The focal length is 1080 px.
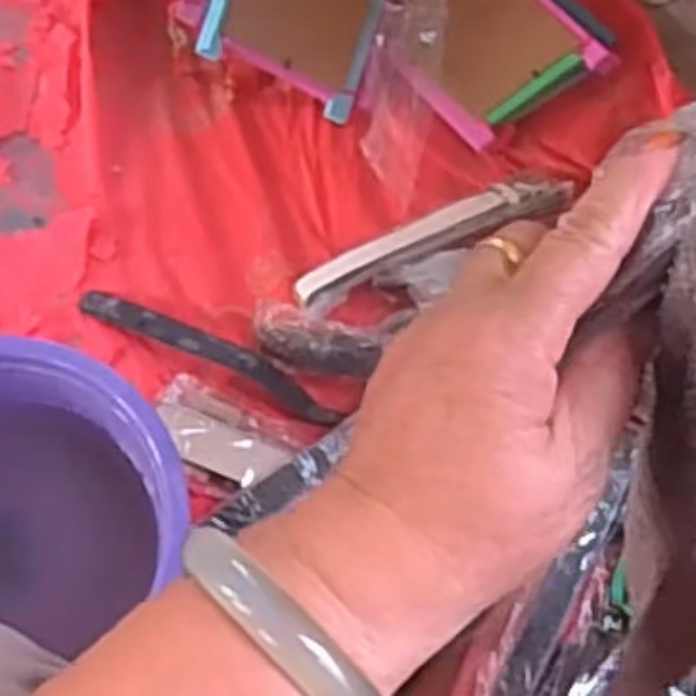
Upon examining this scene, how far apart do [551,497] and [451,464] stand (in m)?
0.027

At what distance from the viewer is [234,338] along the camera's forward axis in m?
0.912

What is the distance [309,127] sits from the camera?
102.9 centimetres

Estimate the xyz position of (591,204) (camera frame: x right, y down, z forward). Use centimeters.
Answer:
(6.5, -3.9, 28.9)

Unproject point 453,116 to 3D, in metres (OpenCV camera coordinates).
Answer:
(0.098, -0.216, 1.002)

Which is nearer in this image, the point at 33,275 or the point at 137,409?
the point at 137,409

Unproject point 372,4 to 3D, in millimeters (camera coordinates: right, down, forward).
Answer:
(24, -329, 1029)

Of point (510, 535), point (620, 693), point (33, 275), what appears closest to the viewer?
point (510, 535)

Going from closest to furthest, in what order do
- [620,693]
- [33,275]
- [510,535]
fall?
[510,535] < [620,693] < [33,275]

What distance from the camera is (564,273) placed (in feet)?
0.923

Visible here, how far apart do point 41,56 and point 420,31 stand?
0.373 m

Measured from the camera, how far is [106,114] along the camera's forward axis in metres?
1.028

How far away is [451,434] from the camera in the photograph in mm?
270

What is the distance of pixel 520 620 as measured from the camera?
0.784m

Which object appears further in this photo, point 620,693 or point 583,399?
point 620,693

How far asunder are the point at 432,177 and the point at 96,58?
0.351m

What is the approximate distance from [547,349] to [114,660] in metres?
0.136

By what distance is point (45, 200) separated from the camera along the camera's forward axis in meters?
0.989

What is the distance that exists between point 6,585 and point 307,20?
1.830 feet

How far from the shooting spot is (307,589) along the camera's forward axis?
27.2 centimetres

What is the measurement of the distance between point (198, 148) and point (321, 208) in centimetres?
13.6

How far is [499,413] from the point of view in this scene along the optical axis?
0.889 feet

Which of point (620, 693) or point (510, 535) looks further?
point (620, 693)
